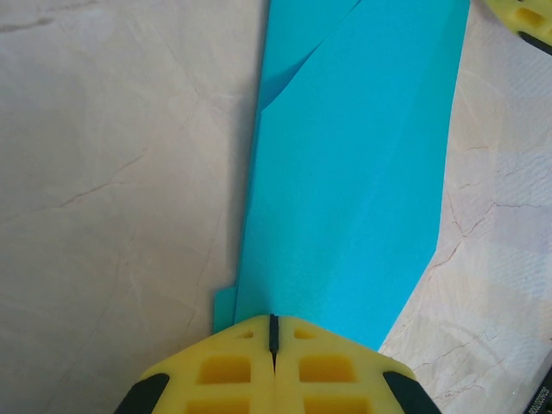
farther from lens, the paper at column 354, row 172 or the surface at column 154, row 372 ... The paper at column 354, row 172
estimated 3D distance, the paper at column 354, row 172 to the surface at column 160, row 15 ... 2.6 inches
the surface at column 272, row 343 depth (from camera) ... 2.9 inches
the surface at column 431, row 382 z-depth ... 6.9 inches
the surface at column 332, row 138 camera range ... 3.7 inches
the surface at column 160, row 15 camera depth ... 2.5 inches
